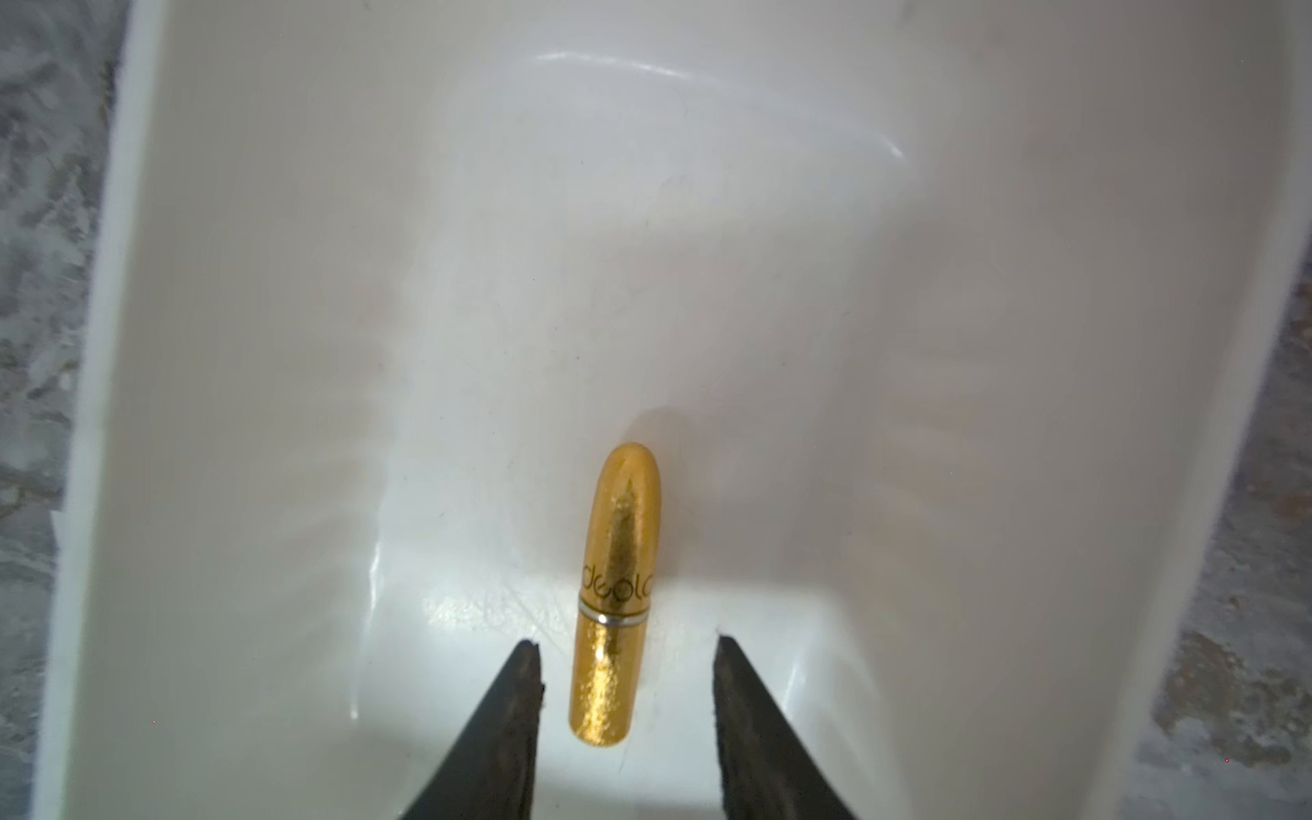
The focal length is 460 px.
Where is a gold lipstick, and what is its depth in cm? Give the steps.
Pixel: (608, 636)
Opposite edges: (581, 589), (649, 599)
Size in the image = sqrt((649 - 581)^2 + (599 - 589)^2) = 69 px
Real size: about 1.8 cm
Depth = focal length * real size / size in the image = 460 * 1.8 / 69 = 12.0 cm
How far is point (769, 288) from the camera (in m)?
0.129
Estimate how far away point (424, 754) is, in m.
0.144
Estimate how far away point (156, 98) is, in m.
0.071
